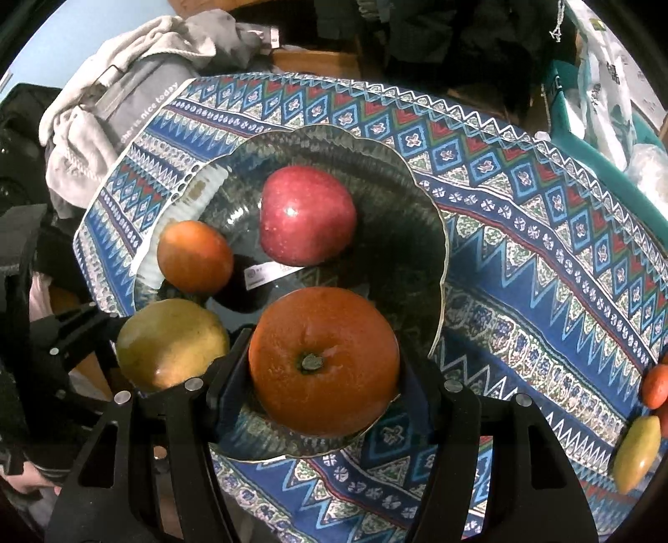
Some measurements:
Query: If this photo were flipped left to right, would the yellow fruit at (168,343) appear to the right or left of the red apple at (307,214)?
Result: right
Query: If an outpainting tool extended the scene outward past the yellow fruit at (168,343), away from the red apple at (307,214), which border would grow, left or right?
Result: left
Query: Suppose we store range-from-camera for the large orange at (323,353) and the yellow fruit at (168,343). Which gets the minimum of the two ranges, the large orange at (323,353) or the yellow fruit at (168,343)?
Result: the large orange
